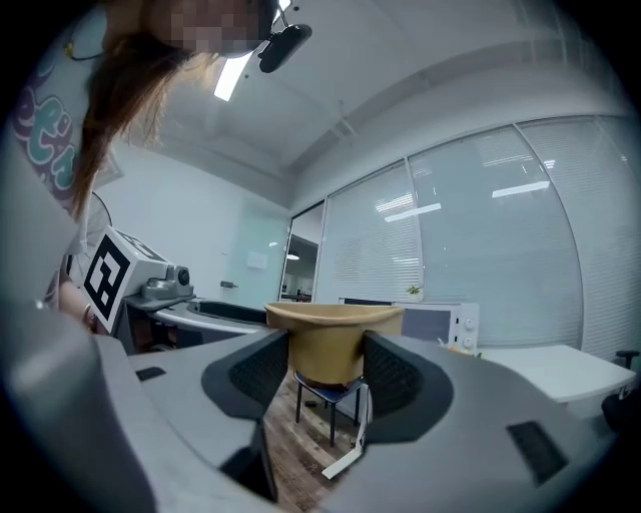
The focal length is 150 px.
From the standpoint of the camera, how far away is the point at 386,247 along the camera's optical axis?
46.15 inches

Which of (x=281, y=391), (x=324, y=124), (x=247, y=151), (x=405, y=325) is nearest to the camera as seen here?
(x=405, y=325)

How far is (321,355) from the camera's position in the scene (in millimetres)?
95

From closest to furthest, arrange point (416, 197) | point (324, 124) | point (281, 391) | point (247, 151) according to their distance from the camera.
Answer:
point (416, 197)
point (281, 391)
point (324, 124)
point (247, 151)

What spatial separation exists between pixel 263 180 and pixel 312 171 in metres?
0.866

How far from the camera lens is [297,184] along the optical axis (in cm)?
270.9

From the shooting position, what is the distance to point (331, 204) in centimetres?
185.8

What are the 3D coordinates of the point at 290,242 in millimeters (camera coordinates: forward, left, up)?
(2507, 542, 225)

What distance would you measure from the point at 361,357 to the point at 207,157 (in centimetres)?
293.4

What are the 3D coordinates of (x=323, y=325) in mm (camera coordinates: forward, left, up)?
(94, 0, -45)

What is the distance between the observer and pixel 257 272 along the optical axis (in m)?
2.090

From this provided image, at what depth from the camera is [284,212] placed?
8.343ft

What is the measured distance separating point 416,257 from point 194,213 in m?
2.519

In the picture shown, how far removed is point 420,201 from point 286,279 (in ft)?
6.724

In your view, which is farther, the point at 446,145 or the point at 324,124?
the point at 324,124

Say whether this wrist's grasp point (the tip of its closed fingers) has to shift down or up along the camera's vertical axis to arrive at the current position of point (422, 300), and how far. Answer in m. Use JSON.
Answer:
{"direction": "down", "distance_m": 0.229}

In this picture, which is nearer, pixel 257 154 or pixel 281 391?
pixel 281 391

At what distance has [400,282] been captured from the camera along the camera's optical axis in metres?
1.018

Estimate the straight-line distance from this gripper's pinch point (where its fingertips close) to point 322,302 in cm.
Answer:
149.9

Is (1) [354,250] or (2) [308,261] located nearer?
(1) [354,250]

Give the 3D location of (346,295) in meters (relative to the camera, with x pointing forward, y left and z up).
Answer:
(1.350, -0.209, -0.355)

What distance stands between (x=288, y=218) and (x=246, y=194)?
2.639 ft

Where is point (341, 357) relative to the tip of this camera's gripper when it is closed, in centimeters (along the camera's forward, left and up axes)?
(-1.2, -2.0, -1.8)

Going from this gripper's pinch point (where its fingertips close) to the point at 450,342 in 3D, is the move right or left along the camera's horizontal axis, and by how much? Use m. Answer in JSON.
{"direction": "right", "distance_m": 0.556}

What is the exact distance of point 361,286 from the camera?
1.260m

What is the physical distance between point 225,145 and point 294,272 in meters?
2.479

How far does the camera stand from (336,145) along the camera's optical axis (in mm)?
2130
